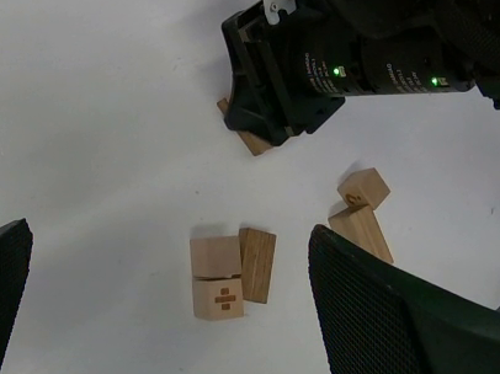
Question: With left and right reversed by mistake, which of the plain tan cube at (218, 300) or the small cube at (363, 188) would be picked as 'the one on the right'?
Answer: the plain tan cube

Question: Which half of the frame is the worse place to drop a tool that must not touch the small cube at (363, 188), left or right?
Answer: right

